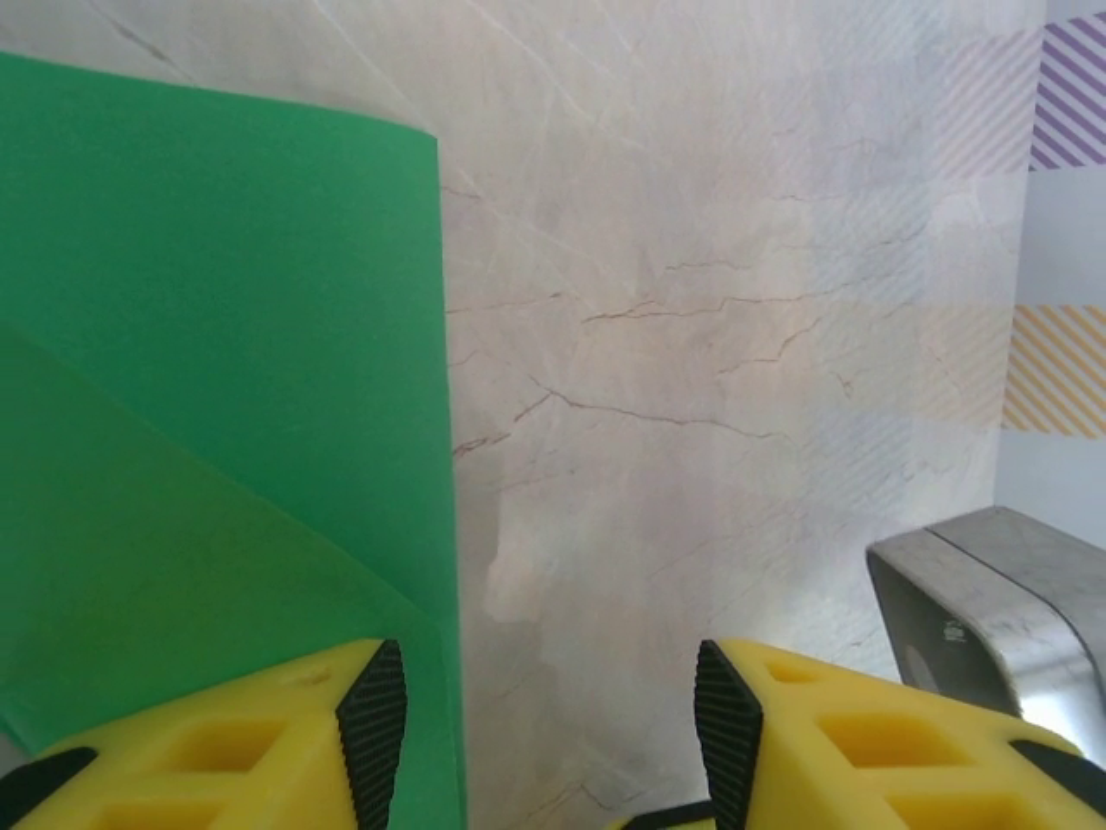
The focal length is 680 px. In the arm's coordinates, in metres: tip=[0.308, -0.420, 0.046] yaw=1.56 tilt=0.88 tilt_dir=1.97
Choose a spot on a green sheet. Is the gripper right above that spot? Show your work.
Green sheet: at (228, 393)
Where the gripper would land: (442, 626)
Gap right in the picture ≈ -0.030 m
Gap up in the picture ≈ 0.040 m
Picture right, in the arm's axes = (cos(yaw), sin(yaw)) = (cos(1.56), sin(1.56)) = (0.011, 1.000)
Picture up, in the arm's axes = (-sin(yaw), cos(yaw)) = (-1.000, 0.011)
Move = gap right × picture right + gap up × picture up = -0.030 × (0.011, 1.000) + 0.040 × (-1.000, 0.011) = (-0.040, -0.030) m
New position = tip + move = (0.308, -0.420) + (-0.040, -0.030) = (0.268, -0.450) m
Length of the move = √((-0.040)² + (-0.030)²) = 0.050 m
Lined up (within 0.02 m)? 0.050 ≥ 0.02, so no
